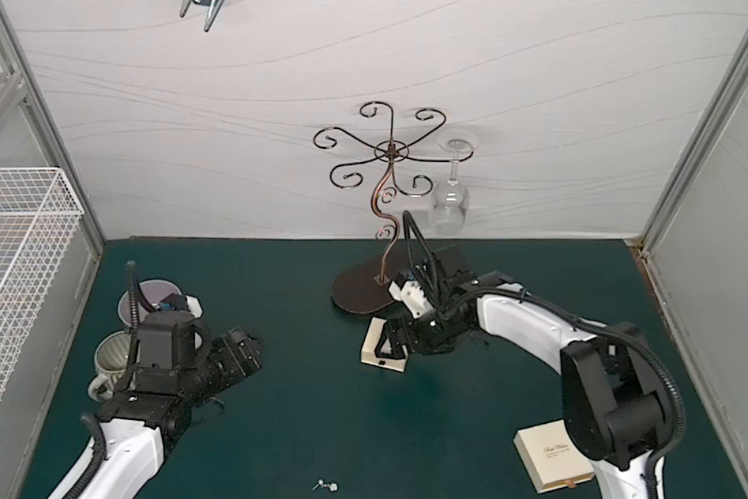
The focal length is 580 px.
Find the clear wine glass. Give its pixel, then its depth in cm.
(450, 200), 98.3 cm
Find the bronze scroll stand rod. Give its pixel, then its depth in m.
(394, 239), 1.084 m
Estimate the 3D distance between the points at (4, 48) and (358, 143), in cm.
57.4
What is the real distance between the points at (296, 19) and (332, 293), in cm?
48.7
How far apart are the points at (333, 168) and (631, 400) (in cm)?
52.8
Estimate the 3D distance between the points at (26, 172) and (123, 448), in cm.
44.2
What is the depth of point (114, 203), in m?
1.179
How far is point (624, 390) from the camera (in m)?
0.622
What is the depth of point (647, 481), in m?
0.619
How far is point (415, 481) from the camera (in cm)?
90.4
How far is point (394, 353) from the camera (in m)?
0.932
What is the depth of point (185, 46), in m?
0.940
